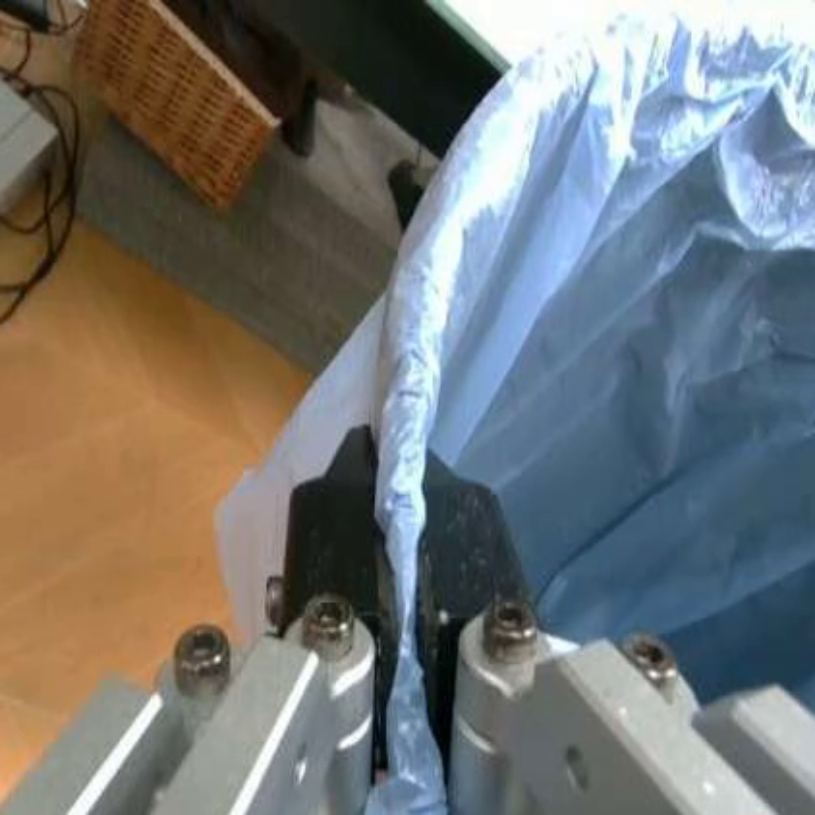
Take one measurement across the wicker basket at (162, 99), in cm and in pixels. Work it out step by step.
Physical span ≈ 17.2 cm
Edge pixels: (131, 131), (209, 53)
Apparent span = √((209 - 131)² + (131 - 53)²) = 110 px
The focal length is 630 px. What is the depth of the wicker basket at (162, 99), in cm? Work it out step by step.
Distance = focal length · physical span / apparent span = 630 · 17.2 / 110 = 98.5 cm
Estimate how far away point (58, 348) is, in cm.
93.1
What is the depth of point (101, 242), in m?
1.04
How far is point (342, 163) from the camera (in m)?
1.30
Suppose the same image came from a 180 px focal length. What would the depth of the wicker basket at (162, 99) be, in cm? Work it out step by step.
Distance = focal length · physical span / apparent span = 180 · 17.2 / 110 = 28.1 cm
